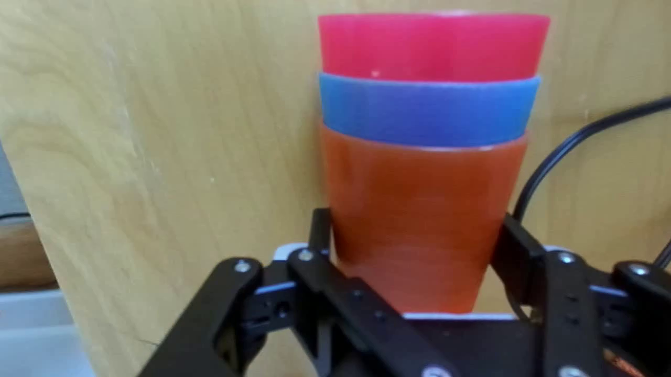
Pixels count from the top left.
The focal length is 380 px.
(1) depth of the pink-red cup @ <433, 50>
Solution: about 4.2in
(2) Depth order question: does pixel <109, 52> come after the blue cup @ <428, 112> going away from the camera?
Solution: yep
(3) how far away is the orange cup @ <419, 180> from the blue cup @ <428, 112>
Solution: about 0.9in
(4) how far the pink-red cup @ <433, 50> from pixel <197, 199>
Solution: about 5.6in
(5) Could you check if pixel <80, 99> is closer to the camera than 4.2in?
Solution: nope
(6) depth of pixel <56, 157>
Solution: about 7.6in
